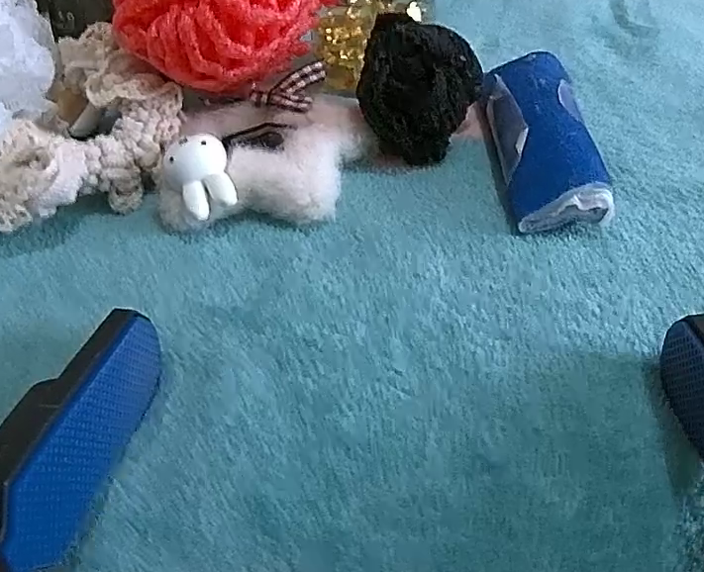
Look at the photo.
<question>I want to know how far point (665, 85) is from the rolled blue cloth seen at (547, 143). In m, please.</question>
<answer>about 0.087 m</answer>
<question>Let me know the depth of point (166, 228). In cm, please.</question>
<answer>about 15.2 cm</answer>
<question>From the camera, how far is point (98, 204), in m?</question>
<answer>about 0.160 m</answer>
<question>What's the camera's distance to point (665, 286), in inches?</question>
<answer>about 4.9 in</answer>
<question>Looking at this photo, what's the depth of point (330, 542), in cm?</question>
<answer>about 9.3 cm</answer>
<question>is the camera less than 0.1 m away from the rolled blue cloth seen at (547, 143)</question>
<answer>no</answer>
